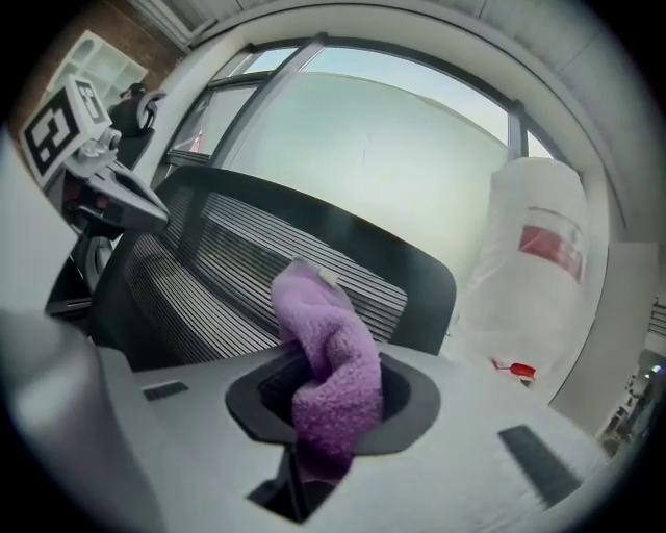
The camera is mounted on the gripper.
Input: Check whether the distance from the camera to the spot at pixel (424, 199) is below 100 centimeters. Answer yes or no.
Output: Yes
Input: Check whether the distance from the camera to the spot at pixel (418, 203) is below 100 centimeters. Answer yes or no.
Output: Yes
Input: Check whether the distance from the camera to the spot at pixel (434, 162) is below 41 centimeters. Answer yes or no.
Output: No
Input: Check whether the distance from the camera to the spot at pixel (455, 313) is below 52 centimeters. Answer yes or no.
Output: No
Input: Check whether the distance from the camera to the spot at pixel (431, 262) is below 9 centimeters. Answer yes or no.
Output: No
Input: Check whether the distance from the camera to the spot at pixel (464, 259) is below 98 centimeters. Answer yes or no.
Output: Yes
